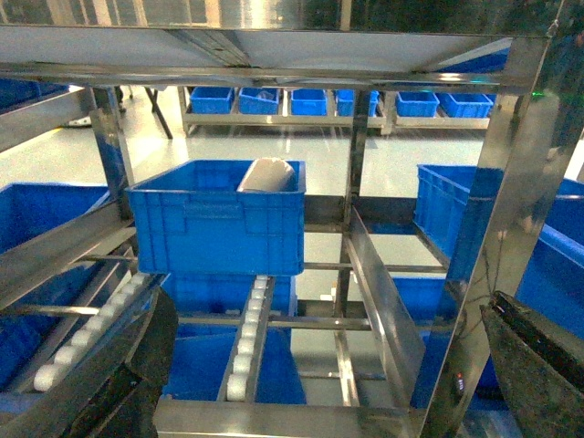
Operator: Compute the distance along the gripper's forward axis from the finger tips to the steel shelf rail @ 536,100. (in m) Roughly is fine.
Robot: 0.14 metres.
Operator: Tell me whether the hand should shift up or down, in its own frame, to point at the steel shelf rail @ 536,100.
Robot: Up.
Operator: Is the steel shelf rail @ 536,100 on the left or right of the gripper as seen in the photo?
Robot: Right.
